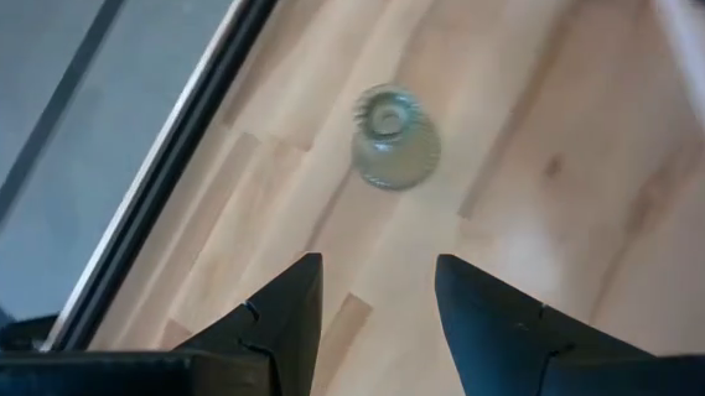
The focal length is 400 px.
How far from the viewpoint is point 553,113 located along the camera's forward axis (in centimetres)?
31.5

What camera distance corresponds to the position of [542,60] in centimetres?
32.2

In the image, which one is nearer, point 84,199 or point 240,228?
point 240,228

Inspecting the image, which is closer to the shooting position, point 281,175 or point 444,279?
point 444,279

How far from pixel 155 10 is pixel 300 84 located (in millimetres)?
1332

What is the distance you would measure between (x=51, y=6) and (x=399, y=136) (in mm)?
1803

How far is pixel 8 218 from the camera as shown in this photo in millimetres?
1390

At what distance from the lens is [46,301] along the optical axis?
4.332 feet

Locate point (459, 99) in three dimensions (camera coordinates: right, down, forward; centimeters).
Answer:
(8.7, -8.0, 32.9)

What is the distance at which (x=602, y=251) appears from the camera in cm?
29.7

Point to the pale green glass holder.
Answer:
[393, 137]

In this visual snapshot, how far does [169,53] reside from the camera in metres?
1.348

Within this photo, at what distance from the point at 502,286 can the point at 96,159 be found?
1.570 m

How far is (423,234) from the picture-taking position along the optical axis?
1.052ft

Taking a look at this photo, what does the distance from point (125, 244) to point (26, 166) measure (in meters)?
1.446

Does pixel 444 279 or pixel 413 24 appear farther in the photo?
pixel 413 24

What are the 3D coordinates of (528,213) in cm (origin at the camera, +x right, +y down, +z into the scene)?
(13.5, 1.2, 30.9)

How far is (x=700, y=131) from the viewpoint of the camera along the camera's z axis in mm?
296
